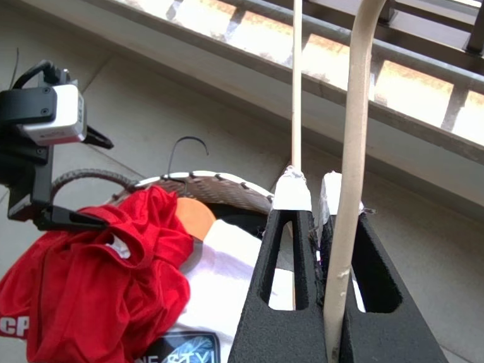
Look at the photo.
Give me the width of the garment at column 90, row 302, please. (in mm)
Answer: 216 millimetres
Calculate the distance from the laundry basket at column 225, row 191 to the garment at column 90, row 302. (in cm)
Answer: 20.9 centimetres
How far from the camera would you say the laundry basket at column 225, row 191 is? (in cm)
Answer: 53.4 centimetres
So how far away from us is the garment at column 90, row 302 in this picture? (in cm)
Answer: 39.6 centimetres
